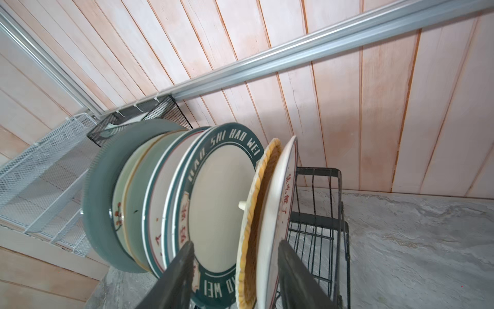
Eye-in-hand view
Operator: In which direction and by how much should the end effector translate sideways to align with the yellow ribbed plate seen at [254, 214]? Report lengths in cm. No need to be exact.
Robot: 2 to the right
Operator: Forward gap along the gripper's axis between gripper tips and the yellow ribbed plate seen at [254, 214]? Report lengths in cm. No need to be exact.
Robot: 4
